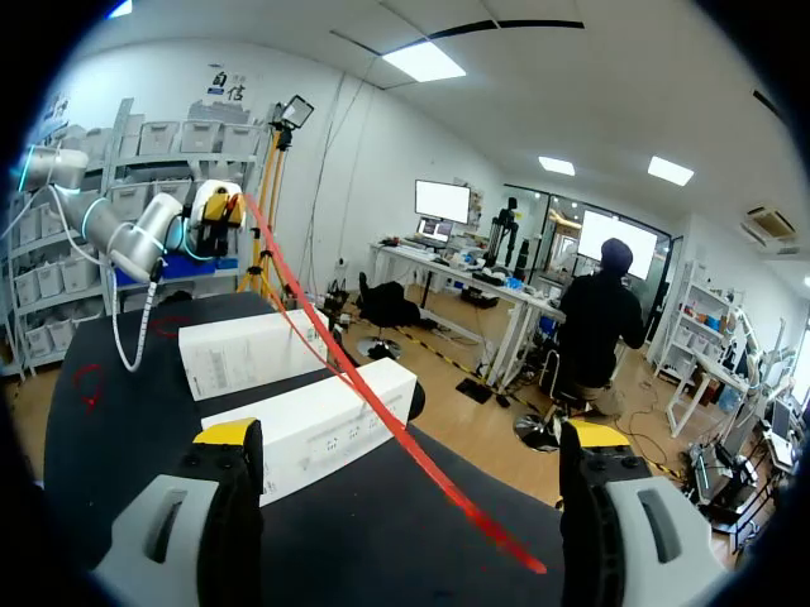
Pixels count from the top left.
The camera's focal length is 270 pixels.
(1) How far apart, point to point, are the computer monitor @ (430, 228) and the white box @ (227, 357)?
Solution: Estimated: 2441 mm.
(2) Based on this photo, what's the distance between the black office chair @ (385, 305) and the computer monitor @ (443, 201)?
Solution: They're about 1190 mm apart.
